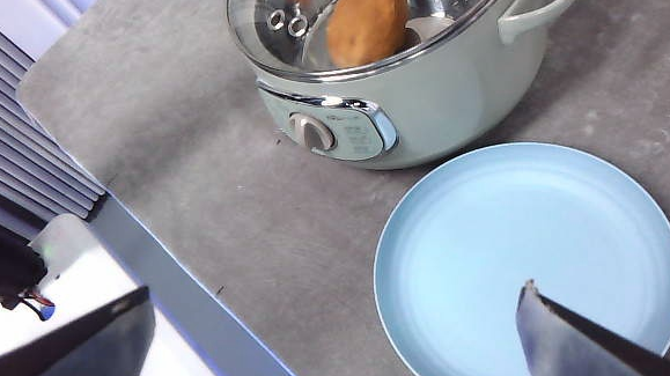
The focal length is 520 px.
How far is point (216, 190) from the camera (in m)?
0.53
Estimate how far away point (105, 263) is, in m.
0.53
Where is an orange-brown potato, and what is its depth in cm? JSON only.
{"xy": [366, 19], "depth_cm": 41.5}
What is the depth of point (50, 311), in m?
0.52
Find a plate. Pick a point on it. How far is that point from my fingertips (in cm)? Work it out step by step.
Where the fingertips would meet: pixel (337, 300), depth ≈ 13.4 cm
Plate: pixel (527, 271), depth ≈ 37.5 cm
Forward = object depth − fingertip depth = 37.5 − 13.4 = 24.1 cm
Right of the fingertips ≈ 13.6 cm
Down from the fingertips ≈ 2.6 cm
Total distance = √(forward² + right² + down²) = √(24.1² + 13.6² + 2.6²) = 27.8 cm
